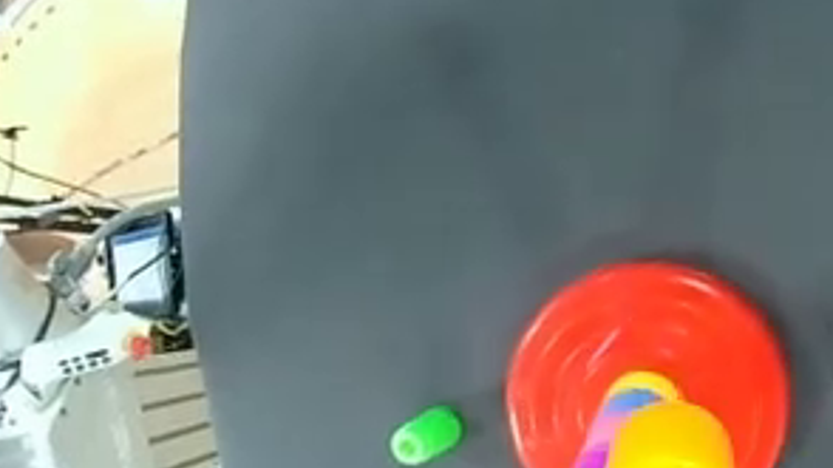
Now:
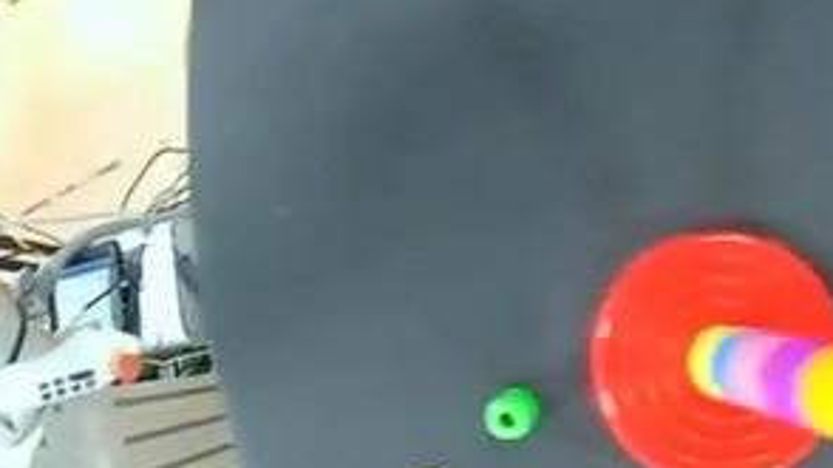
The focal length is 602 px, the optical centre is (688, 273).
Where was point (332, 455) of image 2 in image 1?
[288, 450]
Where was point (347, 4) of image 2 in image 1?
[309, 13]
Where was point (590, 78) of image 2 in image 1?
[529, 87]
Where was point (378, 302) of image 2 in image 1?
[324, 313]
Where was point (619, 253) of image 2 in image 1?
[544, 282]
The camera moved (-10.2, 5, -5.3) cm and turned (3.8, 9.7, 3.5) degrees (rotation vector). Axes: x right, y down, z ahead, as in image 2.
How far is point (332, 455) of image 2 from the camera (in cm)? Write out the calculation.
In image 1: (288, 450)
Lens distortion: too large to triangulate
Estimated depth ≈ 35.7 cm
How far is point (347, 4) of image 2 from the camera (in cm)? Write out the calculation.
In image 1: (309, 13)
Lens distortion: too large to triangulate
Estimated depth ≈ 38.2 cm
